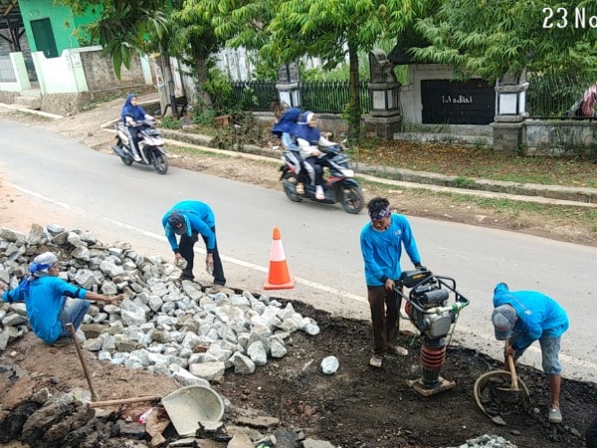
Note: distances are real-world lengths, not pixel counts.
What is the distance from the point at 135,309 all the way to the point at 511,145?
915 centimetres

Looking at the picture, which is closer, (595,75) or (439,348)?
(439,348)

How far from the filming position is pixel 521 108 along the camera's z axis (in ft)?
39.8

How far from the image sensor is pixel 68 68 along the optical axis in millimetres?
23479

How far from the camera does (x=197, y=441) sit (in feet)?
13.5

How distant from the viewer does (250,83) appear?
17852 millimetres

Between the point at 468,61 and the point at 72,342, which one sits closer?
the point at 72,342

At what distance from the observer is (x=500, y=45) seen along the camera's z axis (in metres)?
10.1

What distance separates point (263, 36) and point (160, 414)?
11614mm

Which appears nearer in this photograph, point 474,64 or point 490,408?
point 490,408

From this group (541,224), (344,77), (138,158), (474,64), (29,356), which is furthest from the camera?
(344,77)

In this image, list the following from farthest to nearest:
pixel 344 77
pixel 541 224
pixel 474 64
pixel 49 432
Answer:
pixel 344 77 > pixel 474 64 > pixel 541 224 > pixel 49 432

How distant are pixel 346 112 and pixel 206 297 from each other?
877 centimetres

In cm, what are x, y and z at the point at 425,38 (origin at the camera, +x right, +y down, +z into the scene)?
(277, -404, 1255)

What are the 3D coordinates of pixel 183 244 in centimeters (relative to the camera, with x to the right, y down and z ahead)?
(-140, 25, 725)

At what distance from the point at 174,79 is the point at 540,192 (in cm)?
1377

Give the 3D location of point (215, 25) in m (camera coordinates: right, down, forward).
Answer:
(-2.08, -5.00, 14.89)

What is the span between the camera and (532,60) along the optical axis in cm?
1052

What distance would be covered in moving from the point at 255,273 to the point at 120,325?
2289 millimetres

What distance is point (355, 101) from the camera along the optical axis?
1418 cm

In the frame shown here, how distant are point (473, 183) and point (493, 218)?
1.64 meters

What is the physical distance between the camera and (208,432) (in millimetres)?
4181

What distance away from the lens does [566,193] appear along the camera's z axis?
9.77 meters
